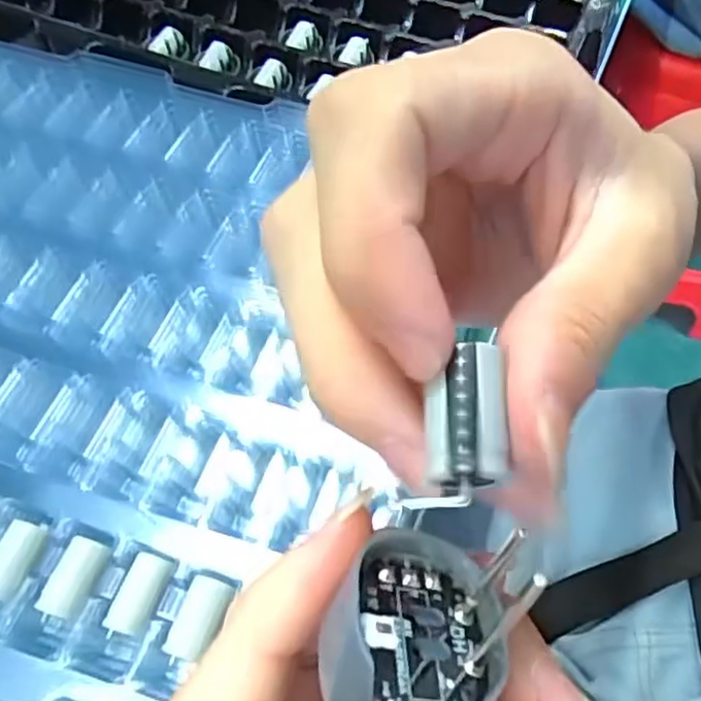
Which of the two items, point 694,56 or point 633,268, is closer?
point 633,268

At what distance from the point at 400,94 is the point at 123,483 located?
185 mm

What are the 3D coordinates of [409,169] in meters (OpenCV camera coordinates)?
(0.009, -0.027, 0.096)

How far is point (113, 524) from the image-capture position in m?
0.218

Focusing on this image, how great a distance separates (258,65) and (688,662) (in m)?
0.392

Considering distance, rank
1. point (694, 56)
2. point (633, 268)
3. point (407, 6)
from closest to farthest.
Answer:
point (633, 268)
point (407, 6)
point (694, 56)

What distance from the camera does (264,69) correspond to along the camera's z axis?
35.8cm

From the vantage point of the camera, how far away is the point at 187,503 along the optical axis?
0.774ft

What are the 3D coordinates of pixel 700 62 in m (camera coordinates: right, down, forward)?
(0.414, -0.341, 0.702)

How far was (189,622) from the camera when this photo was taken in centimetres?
20.3

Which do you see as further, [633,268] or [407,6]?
[407,6]

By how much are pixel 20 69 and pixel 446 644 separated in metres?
0.330

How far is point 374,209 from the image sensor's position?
3.70 inches

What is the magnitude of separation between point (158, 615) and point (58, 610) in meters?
0.027

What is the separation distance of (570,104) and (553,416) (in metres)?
0.059

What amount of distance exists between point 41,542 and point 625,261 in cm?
19.0

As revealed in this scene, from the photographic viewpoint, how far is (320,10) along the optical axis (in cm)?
37.4

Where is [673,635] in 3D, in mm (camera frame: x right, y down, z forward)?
(170, 148, 340)

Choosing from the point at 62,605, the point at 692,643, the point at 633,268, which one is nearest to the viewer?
the point at 633,268

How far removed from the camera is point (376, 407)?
107 millimetres

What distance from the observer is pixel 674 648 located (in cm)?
33.8

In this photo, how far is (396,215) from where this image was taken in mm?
94

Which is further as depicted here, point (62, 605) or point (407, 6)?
point (407, 6)
